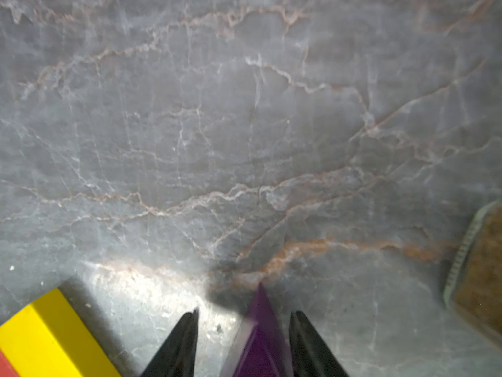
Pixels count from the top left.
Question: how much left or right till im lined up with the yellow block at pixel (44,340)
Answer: 3.7 inches to the left.

